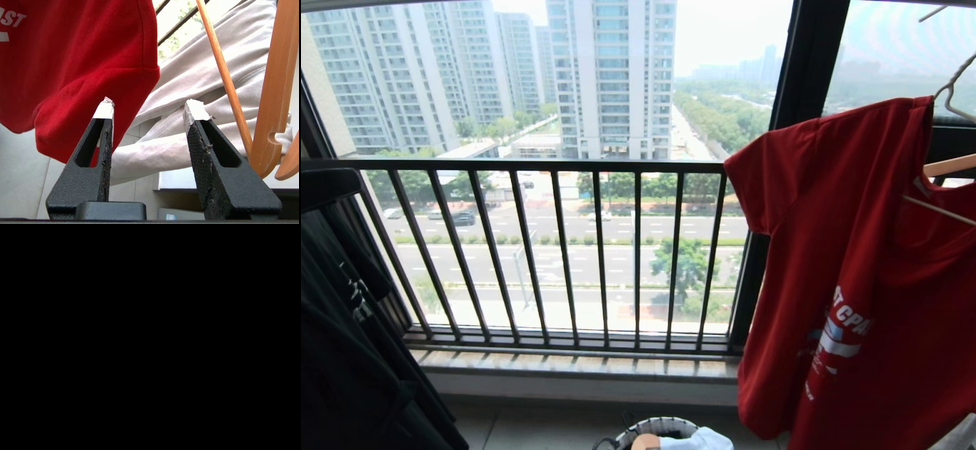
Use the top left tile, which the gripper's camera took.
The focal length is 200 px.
pixel (174, 212) depth estimate - 1149 millimeters
range to pixel (25, 213) - 934 millimeters
greater camera distance (pixel (23, 186), pixel (168, 87)) - Pixel (23, 186)
pixel (257, 75) vs pixel (174, 196) closest - Pixel (257, 75)
distance from camera to pixel (21, 213) - 920 millimeters
measured distance pixel (174, 196) to pixel (174, 212) - 189 millimeters
3D dist pixel (257, 75) to pixel (168, 87) - 217 millimeters
